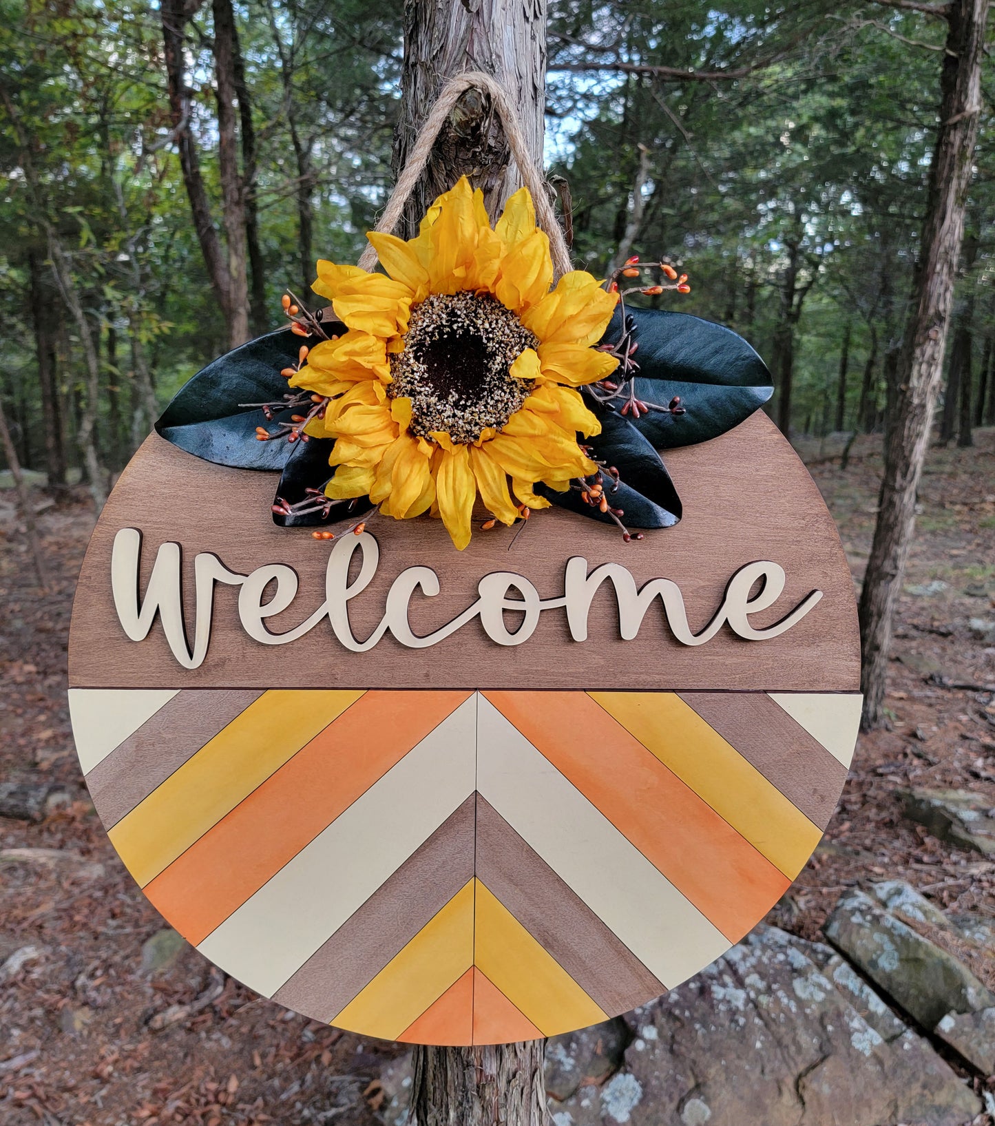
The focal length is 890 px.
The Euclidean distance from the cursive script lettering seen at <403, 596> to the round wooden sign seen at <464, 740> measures 90 mm.
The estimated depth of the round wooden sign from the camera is 508 mm.
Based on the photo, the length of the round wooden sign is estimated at 442 mm.
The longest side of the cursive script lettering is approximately 394 mm.
